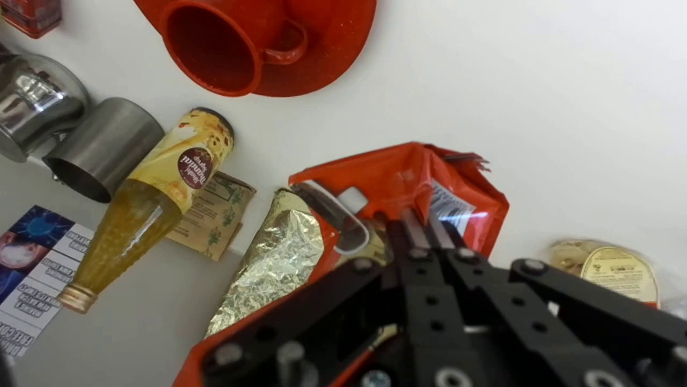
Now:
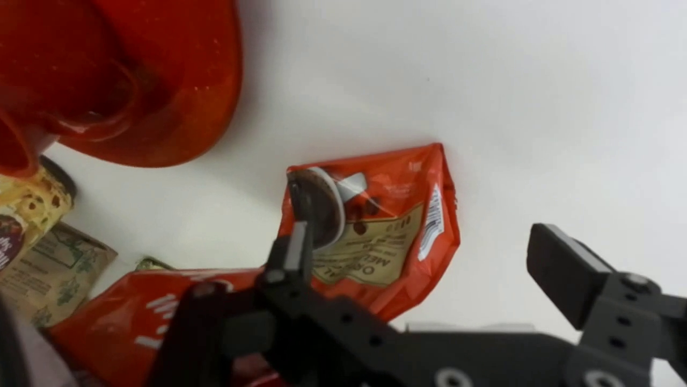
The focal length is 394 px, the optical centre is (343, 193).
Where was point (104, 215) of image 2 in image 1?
[252, 155]
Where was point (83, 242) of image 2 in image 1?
[232, 183]
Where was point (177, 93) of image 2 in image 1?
[324, 34]
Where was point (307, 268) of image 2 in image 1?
on the gripper
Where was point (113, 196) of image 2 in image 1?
[261, 135]
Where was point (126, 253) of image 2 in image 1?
[262, 190]
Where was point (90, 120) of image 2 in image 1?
[283, 51]
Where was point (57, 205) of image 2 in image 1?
[226, 144]
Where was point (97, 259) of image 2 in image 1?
[244, 195]
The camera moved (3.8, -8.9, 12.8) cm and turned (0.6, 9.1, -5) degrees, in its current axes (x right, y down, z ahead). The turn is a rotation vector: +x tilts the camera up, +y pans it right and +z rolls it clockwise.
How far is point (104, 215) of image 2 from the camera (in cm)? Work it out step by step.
Match in image 1: (252, 155)
Lens distortion: small
With the camera's turn undone = (252, 155) rotated by (-0.6, -9.1, 5) degrees = (187, 146)
Parallax in x = 187 − 104 = 83 px
Pixels from centre = 187 − 343 = -156 px
Depth = (focal length × move right − pixels from centre × move ahead) ÷ parallax = (394 × 3.8 − (-156) × 12.8) ÷ 83 = (1497.2 − (-1996.8)) ÷ 83 = 3494 ÷ 83 = 42.1 cm
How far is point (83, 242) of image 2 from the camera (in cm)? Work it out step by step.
Match in image 1: (232, 183)
Lens distortion: small
With the camera's turn undone = (232, 183) rotated by (-0.6, -9.1, 5) degrees = (162, 174)
Parallax in x = 162 − 83 = 79 px
Pixels from centre = 162 − 343 = -181 px
Depth = (focal length × move right − pixels from centre × move ahead) ÷ parallax = (394 × 3.8 − (-181) × 12.8) ÷ 79 = (1497.2 − (-2316.8)) ÷ 79 = 3814 ÷ 79 = 48.3 cm
